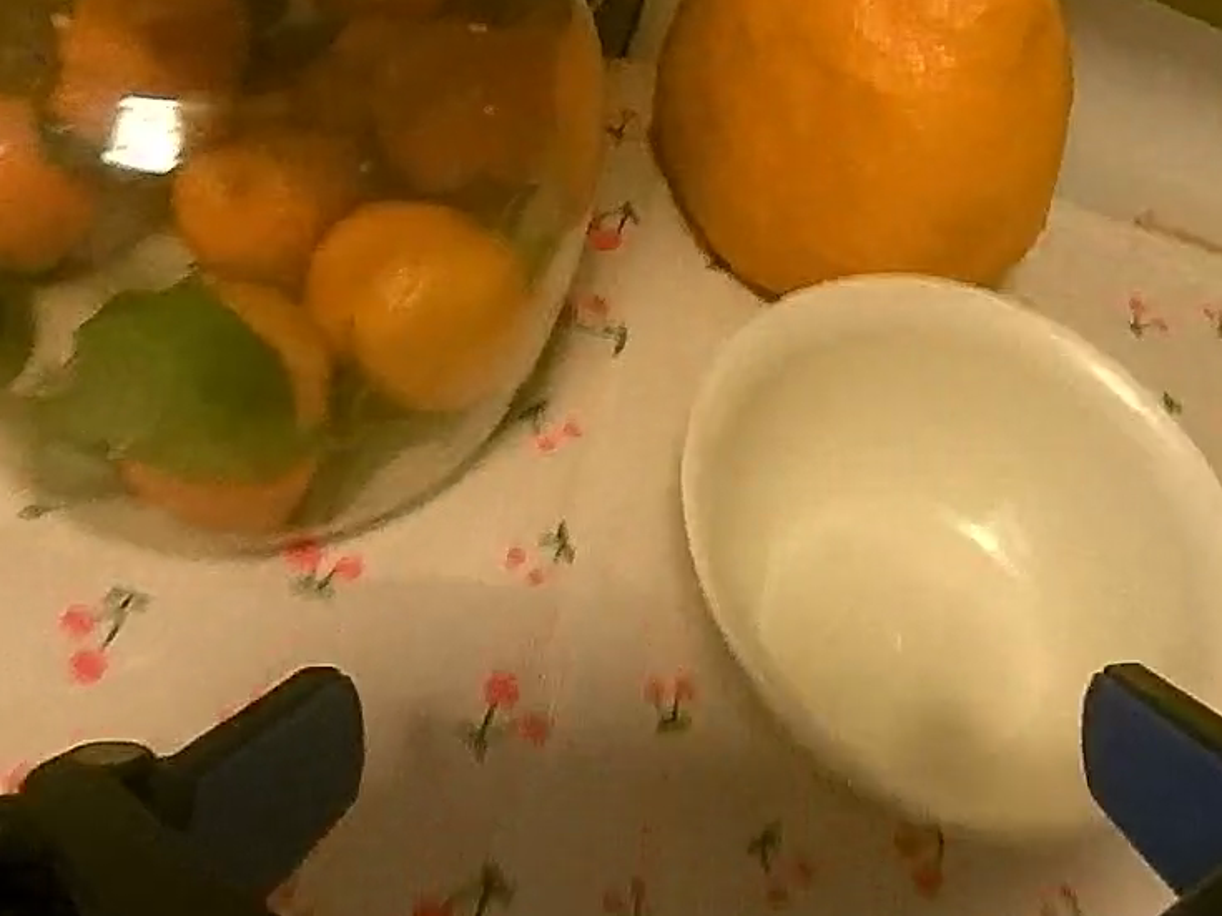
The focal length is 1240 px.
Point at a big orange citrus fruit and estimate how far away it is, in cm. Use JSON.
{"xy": [865, 92], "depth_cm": 24.1}
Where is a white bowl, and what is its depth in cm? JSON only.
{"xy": [940, 512], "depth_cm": 25.4}
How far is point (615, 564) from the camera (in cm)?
23.0
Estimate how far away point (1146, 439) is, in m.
0.241
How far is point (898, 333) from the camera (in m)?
0.237
